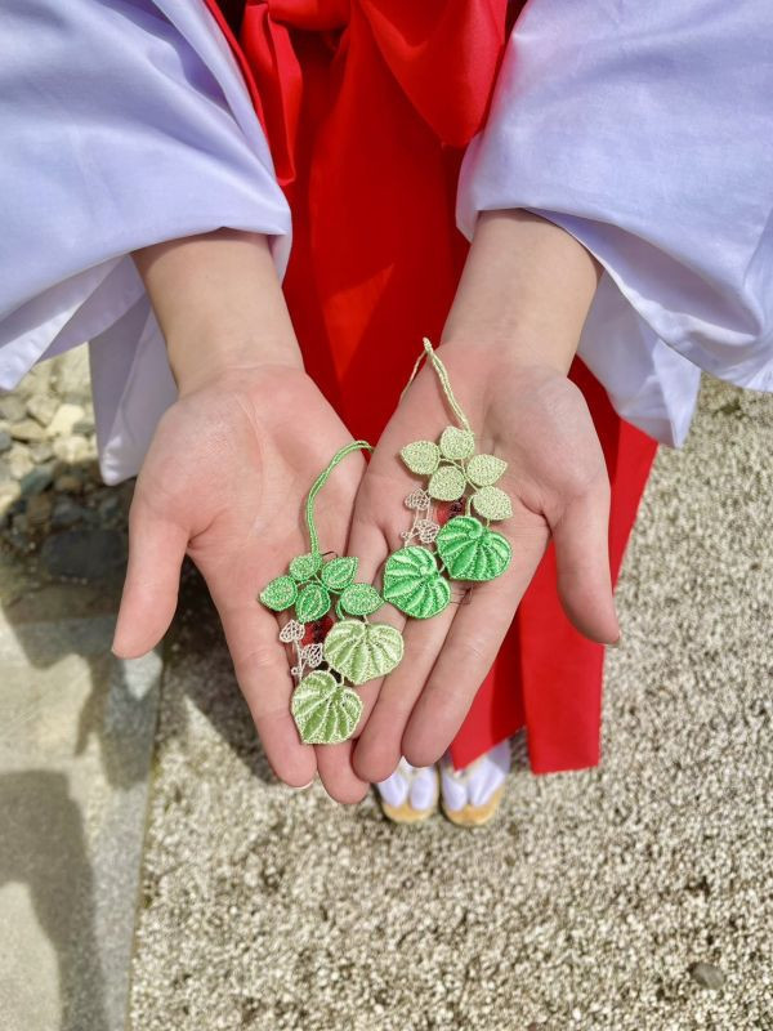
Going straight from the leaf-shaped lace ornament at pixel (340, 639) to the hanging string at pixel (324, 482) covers six centimetres.
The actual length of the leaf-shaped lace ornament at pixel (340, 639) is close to twelve centimetres.
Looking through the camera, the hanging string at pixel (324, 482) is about fifty-one centimetres away.
